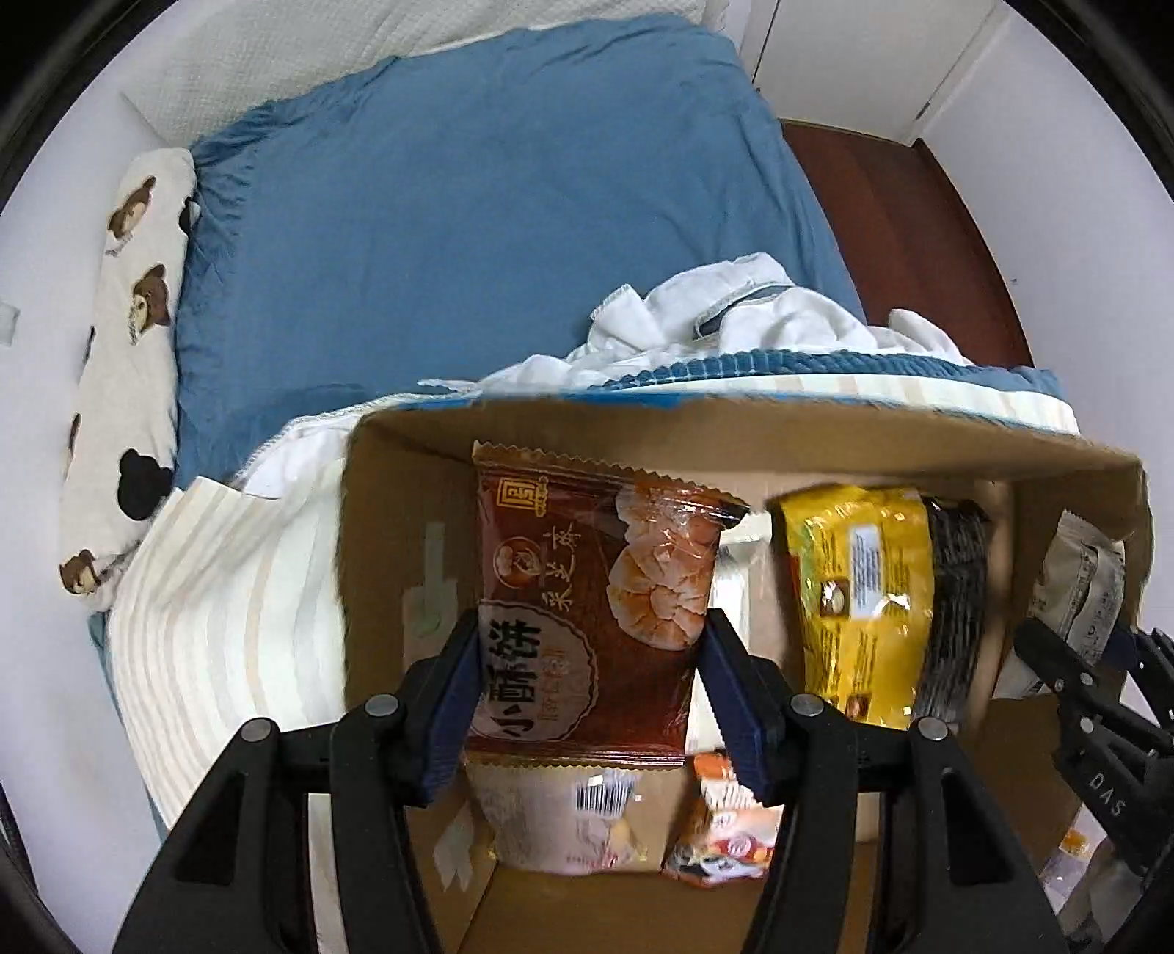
From the image, the width of the brown pastry packet at column 588, row 588 is estimated at 2 inches.
The distance from the camera to the brown pastry packet at column 588, row 588 is 4 inches.
The dark packet at column 954, row 602 appears at a camera distance of 6 inches.
In this image, the depth of the yellow packet at column 859, row 580 is roughly 7 inches.
